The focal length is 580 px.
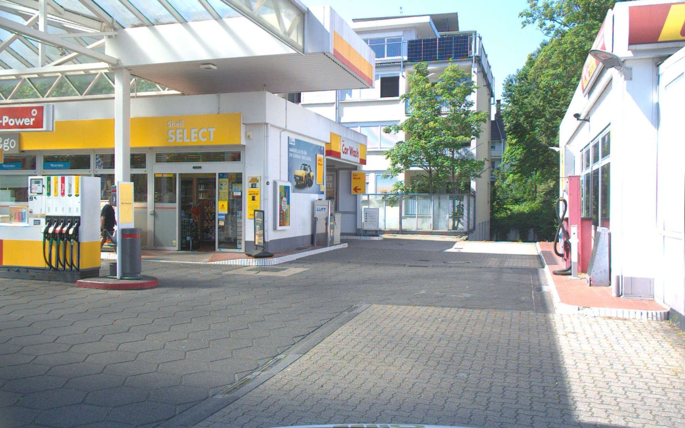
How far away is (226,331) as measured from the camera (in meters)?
7.24

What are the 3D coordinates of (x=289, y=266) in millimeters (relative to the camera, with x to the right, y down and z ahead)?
(-1404, 1292, 13824)

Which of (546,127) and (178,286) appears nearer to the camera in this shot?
(178,286)

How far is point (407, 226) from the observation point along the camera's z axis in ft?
108

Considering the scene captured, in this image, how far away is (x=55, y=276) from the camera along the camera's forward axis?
11010mm

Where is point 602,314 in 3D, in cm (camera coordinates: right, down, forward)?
(360, 140, 815)

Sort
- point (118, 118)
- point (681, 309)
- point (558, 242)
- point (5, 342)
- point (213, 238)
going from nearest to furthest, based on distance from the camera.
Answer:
point (5, 342) → point (681, 309) → point (558, 242) → point (118, 118) → point (213, 238)

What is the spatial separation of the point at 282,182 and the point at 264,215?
140 cm

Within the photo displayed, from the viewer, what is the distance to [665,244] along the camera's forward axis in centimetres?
883

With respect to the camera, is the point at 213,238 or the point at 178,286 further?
the point at 213,238

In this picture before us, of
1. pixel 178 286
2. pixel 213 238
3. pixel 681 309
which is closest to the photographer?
pixel 681 309

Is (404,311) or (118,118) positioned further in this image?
(118,118)

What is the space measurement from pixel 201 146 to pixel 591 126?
1021cm

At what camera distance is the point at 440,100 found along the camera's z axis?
28.4 metres

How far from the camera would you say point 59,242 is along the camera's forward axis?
10923 millimetres

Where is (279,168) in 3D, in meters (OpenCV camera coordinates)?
(-1.99, -1.17, 16.59)

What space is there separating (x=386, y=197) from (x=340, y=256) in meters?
13.9

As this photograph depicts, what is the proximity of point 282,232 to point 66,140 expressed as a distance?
273 inches

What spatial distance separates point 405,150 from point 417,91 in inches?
142

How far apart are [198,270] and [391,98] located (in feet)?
90.7

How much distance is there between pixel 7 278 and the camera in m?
11.2

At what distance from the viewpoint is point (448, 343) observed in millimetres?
6553

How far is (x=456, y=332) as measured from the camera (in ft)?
22.9
